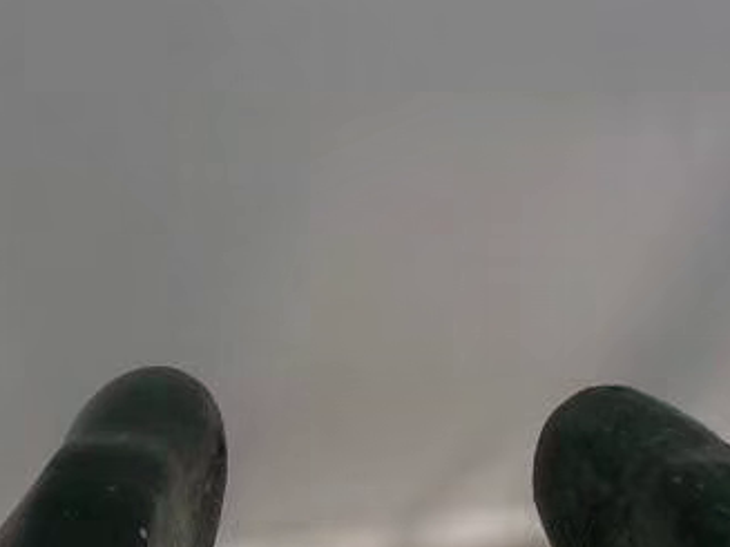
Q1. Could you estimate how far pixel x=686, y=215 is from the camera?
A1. Estimated at 392 millimetres.

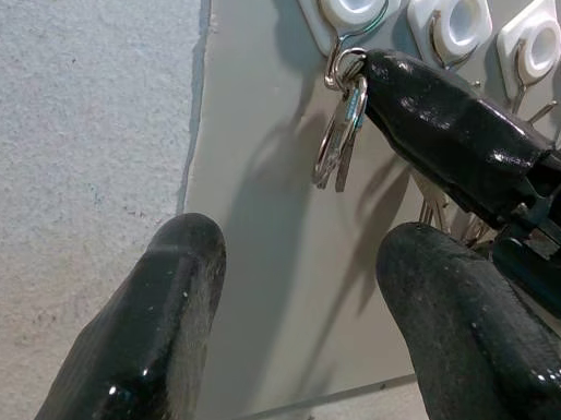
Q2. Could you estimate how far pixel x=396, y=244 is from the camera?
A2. Estimated at 97 millimetres.

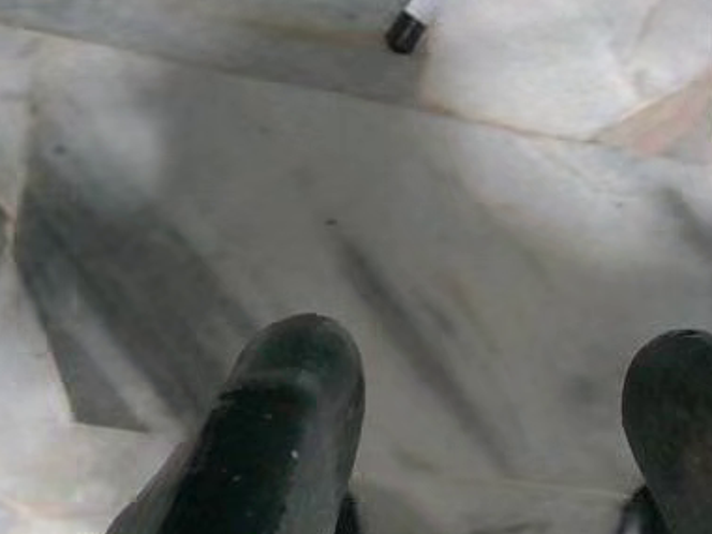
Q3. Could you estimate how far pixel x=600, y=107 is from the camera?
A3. Estimated at 702 millimetres.

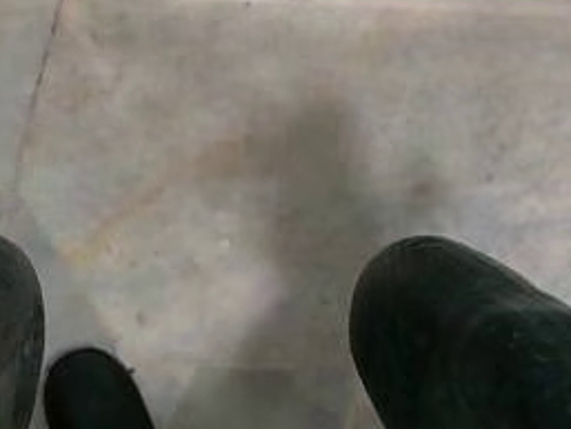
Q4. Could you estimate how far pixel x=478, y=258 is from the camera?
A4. Estimated at 98 millimetres.

